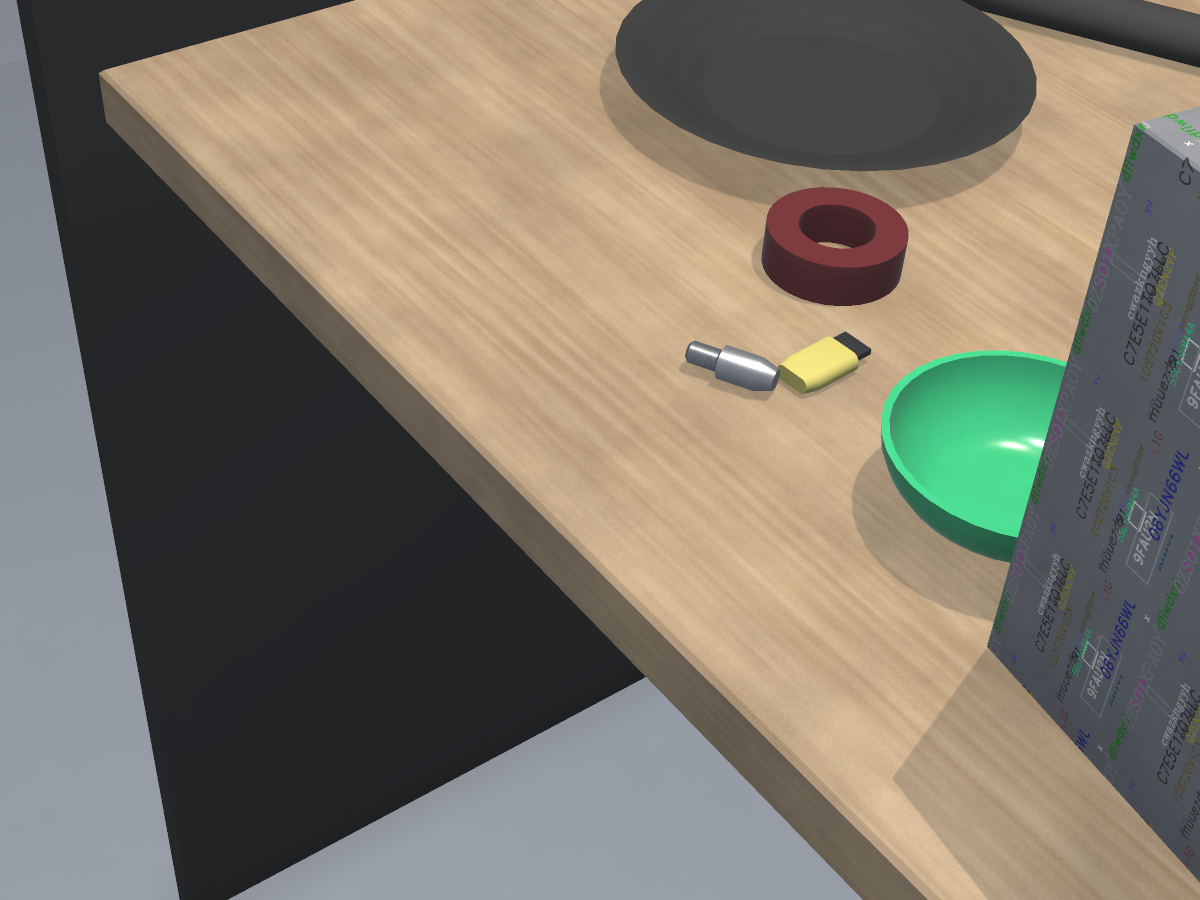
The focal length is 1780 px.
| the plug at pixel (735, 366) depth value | 66.8cm |
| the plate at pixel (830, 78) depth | 85.0cm |
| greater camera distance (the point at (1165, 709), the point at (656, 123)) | The point at (656, 123) |
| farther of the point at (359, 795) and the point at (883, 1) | The point at (359, 795) |
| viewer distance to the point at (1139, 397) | 47.9cm |
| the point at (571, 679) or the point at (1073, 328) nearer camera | The point at (1073, 328) |
